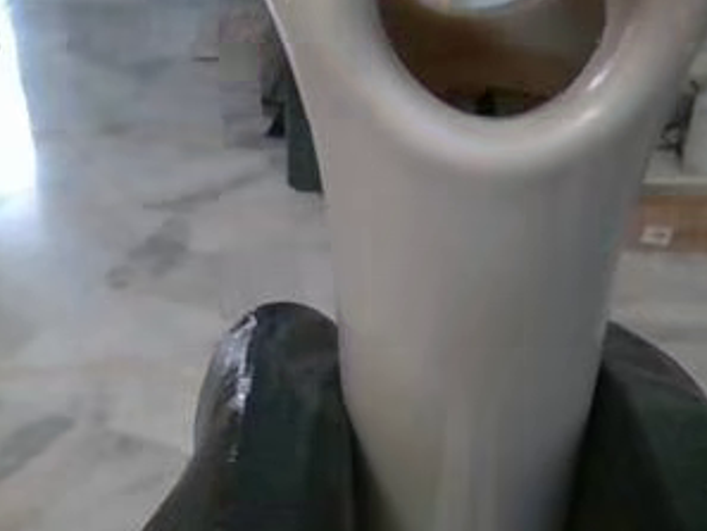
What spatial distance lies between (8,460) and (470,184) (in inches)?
47.74

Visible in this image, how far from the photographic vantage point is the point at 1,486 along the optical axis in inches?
44.54

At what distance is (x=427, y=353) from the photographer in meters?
0.070

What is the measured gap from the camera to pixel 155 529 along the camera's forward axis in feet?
0.232

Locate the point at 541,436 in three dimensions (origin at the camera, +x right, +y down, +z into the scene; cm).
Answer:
(1.5, 1.4, 7.5)

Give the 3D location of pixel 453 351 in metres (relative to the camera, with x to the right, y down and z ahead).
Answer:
(0.007, 0.006, 0.069)

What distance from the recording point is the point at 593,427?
83 mm

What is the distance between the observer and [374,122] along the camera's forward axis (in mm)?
62

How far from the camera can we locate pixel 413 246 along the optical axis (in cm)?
6.5

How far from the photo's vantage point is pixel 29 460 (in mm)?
1173

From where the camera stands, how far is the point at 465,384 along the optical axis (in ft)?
0.231

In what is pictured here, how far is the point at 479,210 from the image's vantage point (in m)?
0.062

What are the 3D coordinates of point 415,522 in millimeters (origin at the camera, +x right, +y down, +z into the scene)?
(5, 22, 80)

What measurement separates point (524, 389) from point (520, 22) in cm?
2.6
